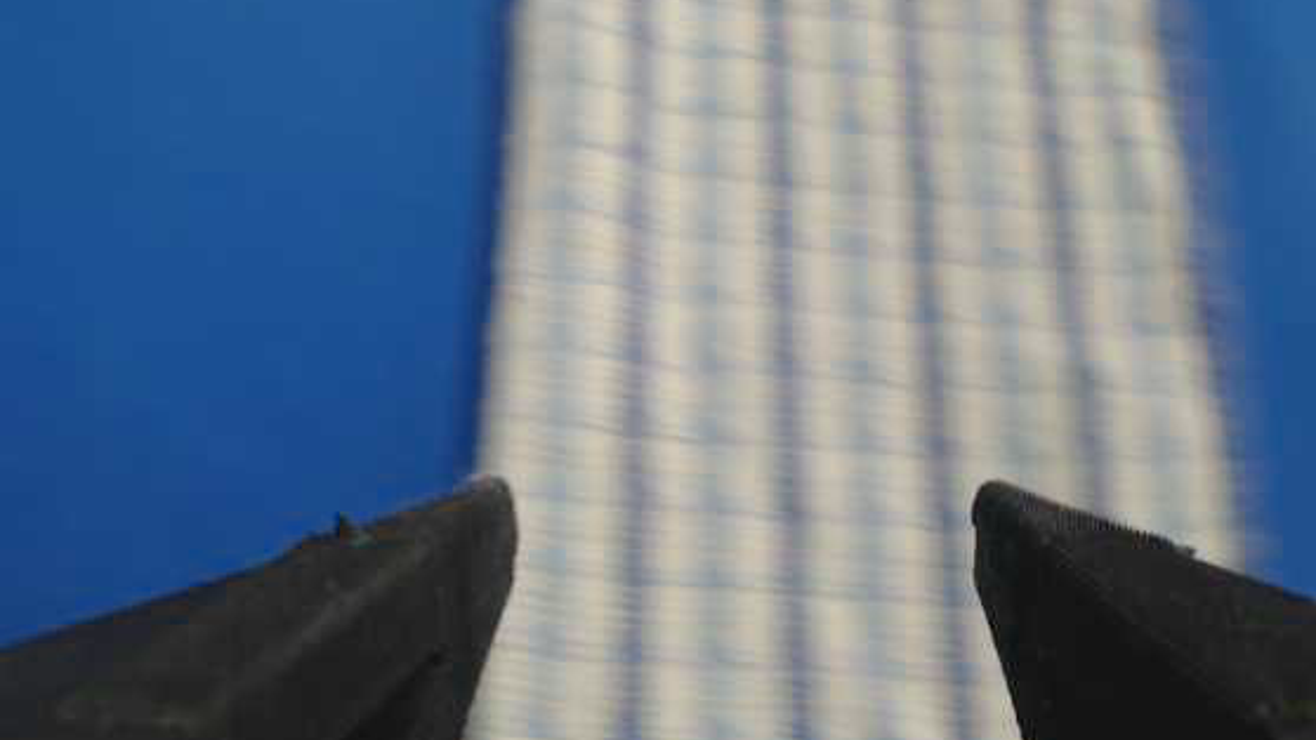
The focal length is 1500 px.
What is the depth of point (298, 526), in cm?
25.3
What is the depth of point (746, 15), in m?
0.298
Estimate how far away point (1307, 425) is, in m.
0.281
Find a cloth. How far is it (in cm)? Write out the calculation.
Pixel: (852, 248)
Endpoints: (483, 426), (1231, 432)
Span in the image = sqrt((1231 - 483)**2 + (432 - 426)**2) = 748 px
Physical span ~ 13.7 cm
Depth = focal length * physical span / span in the image = 1500 * 13.7 / 748 = 27.5 cm
